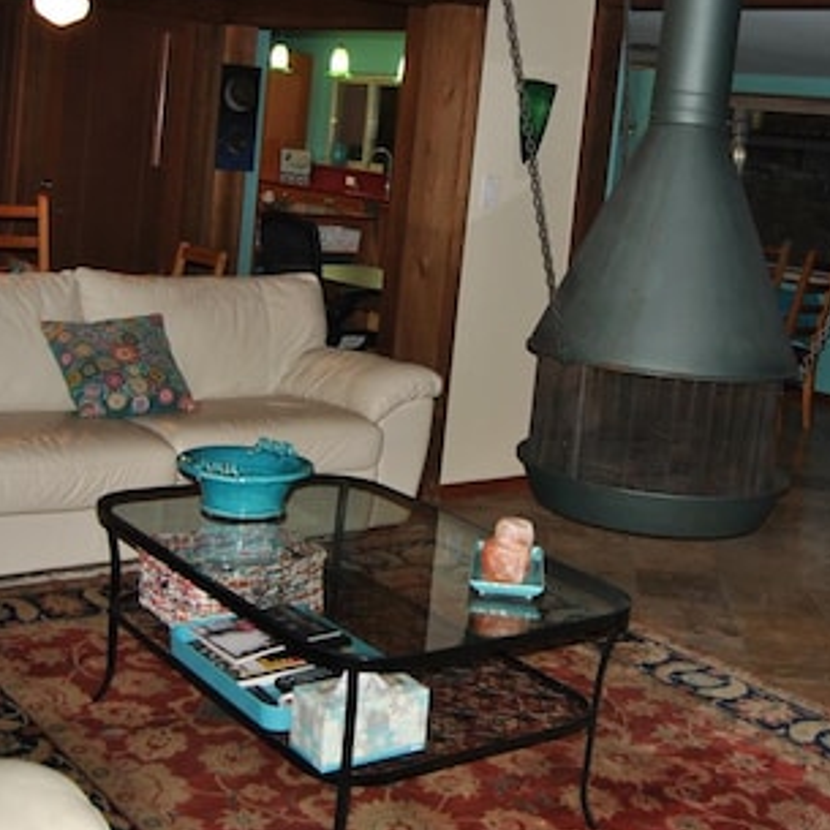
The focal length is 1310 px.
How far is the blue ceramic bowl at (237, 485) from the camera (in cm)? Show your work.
Endpoints: (183, 476), (311, 461)
Real size ≈ 29.6 cm
Size in the image = √((311 − 183)² + (476 − 461)²) = 129 px
Depth = focal length × real size ÷ size in the image = 1310 × 29.6 ÷ 129 = 300.6 cm
